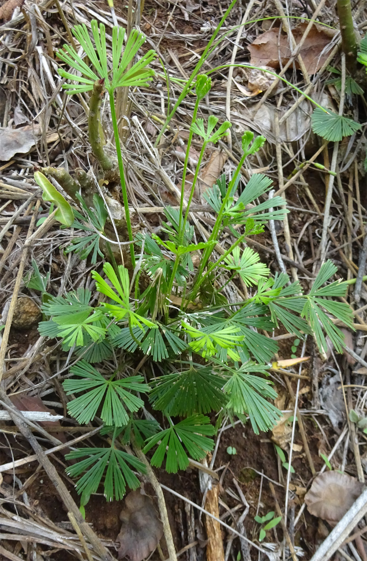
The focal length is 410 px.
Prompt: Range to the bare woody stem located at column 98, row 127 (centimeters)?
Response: 16.8 centimeters

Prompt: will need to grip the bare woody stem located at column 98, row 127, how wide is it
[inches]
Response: 0.2 inches

